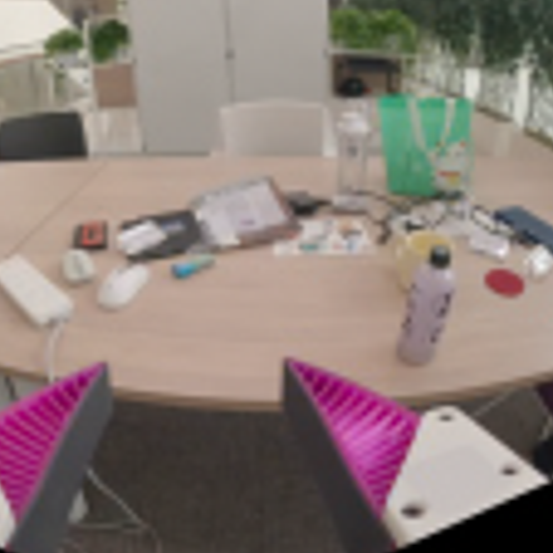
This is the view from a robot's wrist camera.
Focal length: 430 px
### Checking: how far is the spot at pixel 447,462 from the small bottle near 428,305? Give it in millimetres. No need to be exact.
Approximately 483 mm.

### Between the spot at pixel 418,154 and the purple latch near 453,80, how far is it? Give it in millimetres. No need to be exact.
Not in the image.

